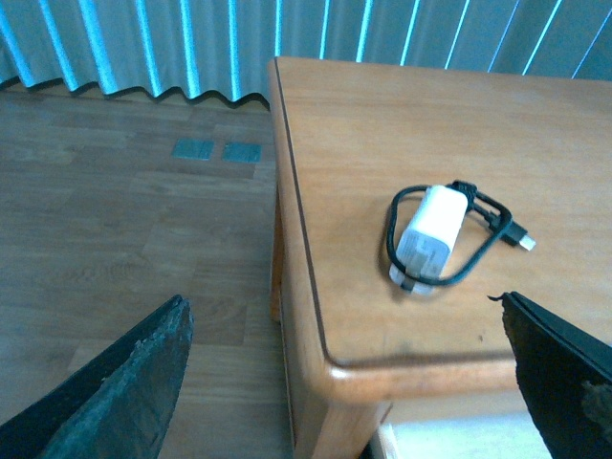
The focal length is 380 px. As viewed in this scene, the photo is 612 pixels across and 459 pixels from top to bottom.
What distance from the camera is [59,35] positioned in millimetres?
1332

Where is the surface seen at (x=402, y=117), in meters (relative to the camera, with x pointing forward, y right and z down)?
(0.386, 0.098, -0.119)

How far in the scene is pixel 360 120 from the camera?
1.205 feet

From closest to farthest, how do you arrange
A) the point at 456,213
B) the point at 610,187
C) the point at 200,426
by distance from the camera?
the point at 456,213, the point at 610,187, the point at 200,426

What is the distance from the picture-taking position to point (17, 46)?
4.437 feet

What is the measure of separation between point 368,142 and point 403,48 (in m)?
1.198

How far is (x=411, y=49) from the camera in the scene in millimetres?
1335

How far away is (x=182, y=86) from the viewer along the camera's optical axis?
1501mm

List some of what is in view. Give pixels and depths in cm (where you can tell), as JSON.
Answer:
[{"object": "charger", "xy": [432, 234], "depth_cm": 18.4}, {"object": "black cable", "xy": [478, 251]}, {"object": "floor", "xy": [116, 249], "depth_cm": 91.4}]

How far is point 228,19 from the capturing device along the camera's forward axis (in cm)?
133.4

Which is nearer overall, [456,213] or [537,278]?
[456,213]

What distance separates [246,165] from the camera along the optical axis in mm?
1252

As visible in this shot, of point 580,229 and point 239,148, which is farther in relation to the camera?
point 239,148

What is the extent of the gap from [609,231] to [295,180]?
22.6 centimetres

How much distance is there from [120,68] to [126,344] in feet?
5.423

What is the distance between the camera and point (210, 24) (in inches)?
53.12

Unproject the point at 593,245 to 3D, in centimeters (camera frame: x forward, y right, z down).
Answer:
(25.4, 19.3, 0.7)

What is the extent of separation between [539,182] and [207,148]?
116.0 centimetres
